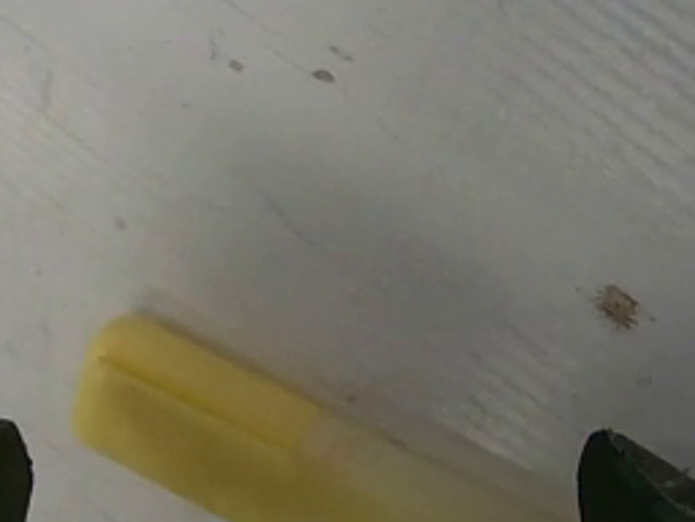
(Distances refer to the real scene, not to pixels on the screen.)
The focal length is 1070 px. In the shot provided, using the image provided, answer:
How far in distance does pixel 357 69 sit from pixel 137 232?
4.8 centimetres

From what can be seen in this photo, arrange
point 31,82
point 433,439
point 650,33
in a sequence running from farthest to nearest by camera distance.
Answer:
point 31,82
point 433,439
point 650,33

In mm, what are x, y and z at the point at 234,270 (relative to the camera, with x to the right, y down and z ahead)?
(-18, 2, 174)

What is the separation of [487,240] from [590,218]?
0.015 m

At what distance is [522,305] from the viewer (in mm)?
155

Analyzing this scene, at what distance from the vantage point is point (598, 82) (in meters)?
0.146

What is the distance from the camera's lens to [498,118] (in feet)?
0.499

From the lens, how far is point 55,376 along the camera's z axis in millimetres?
193

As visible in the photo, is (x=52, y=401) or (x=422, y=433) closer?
(x=422, y=433)

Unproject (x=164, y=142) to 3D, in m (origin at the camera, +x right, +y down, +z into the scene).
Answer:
(-0.030, -0.019, 0.176)

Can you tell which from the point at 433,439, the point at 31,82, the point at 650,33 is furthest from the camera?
the point at 31,82

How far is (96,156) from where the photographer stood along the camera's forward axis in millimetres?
182

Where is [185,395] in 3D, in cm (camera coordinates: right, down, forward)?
(-2.6, 2.2, 17.0)

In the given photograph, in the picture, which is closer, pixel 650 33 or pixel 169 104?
pixel 650 33

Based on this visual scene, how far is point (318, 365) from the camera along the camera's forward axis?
0.170m

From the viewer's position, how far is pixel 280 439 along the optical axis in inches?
6.45

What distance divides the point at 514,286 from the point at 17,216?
91mm

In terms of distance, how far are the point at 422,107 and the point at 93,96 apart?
0.059 metres

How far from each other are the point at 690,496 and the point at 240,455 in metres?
0.074

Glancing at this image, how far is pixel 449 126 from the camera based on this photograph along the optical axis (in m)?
0.155

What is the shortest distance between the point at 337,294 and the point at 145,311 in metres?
0.037

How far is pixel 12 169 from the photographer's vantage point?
19.0cm

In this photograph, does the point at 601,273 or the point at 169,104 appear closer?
the point at 601,273
